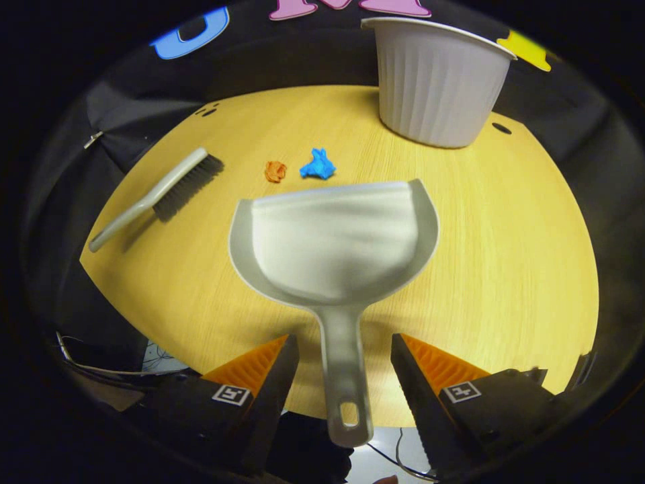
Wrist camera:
What depth does the camera see point (351, 134) at?
=> approx. 0.281 metres
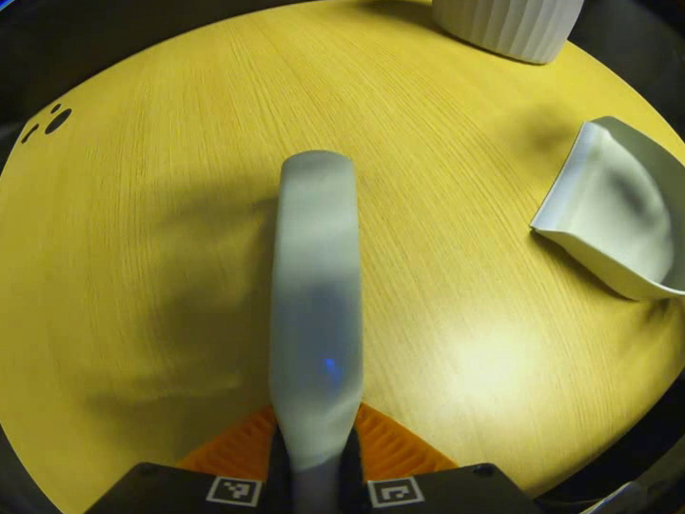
What depth does the camera see point (467, 182) at?
=> approx. 0.215 metres
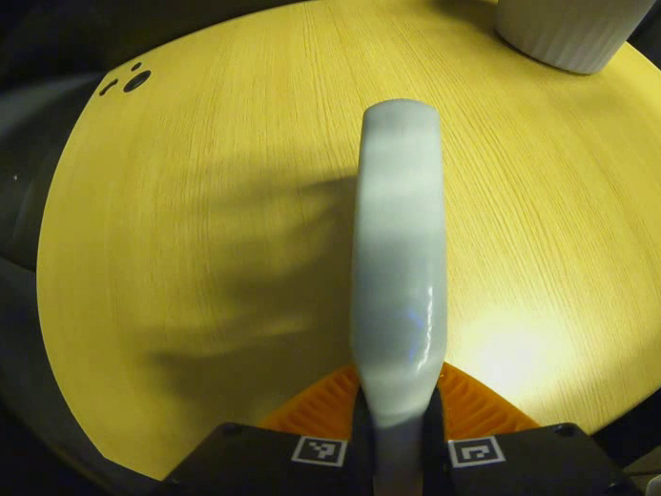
What depth does the camera see point (634, 206) at?
=> approx. 0.183 metres
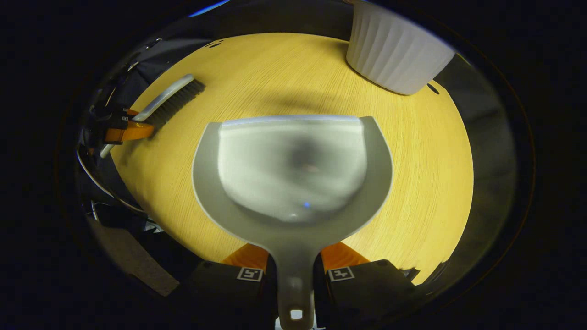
What depth does the camera see point (215, 211) at?
=> approx. 0.123 metres
